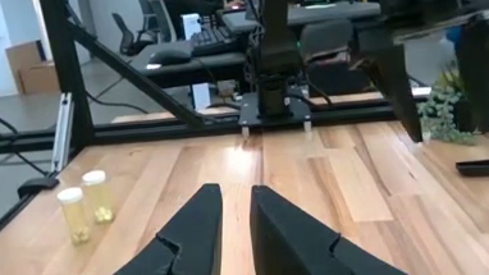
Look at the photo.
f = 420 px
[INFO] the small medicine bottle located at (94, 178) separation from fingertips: 42.0 centimetres
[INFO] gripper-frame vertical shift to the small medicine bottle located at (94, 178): down: 17.7 centimetres
